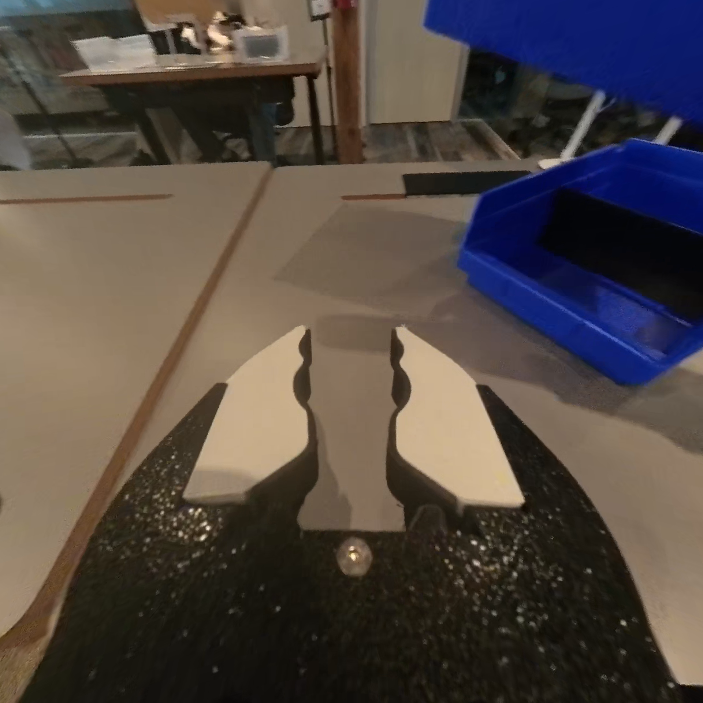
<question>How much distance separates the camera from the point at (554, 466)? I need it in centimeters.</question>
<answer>6.9</answer>
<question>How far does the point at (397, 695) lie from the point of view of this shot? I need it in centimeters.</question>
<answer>3.7</answer>
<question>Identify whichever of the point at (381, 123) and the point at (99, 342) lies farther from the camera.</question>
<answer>point at (381, 123)</answer>
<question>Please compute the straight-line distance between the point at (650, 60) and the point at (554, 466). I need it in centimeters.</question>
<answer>20.8</answer>
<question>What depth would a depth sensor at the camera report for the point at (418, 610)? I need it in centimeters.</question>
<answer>4.4</answer>
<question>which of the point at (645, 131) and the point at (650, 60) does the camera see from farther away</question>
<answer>point at (645, 131)</answer>
